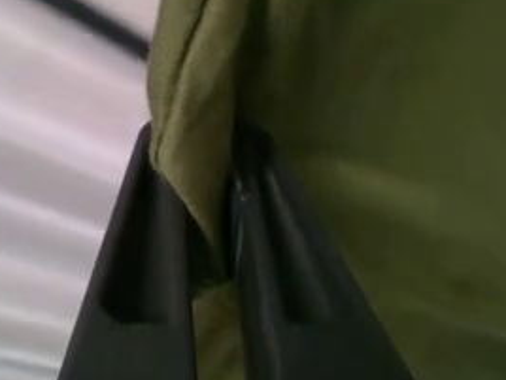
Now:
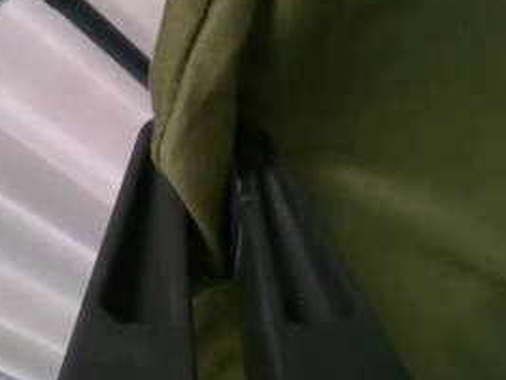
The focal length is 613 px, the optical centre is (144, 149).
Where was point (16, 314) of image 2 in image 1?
[22, 304]
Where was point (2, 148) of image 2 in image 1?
out of view
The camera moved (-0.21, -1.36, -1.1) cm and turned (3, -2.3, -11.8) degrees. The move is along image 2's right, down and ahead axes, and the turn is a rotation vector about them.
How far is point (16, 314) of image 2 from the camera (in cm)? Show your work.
In image 1: (22, 304)
Lens distortion: small
Without the rotation = (22, 304) rotated by (-3, 2.3, 11.8) degrees = (13, 311)
Disparity in x = 13 - 16 = -3 px, too small to triangulate
Estimated depth ≈ 160.6 cm
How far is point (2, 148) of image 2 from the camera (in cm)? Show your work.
In image 1: out of view, so can't triangulate
Estimated depth ≈ 131.8 cm
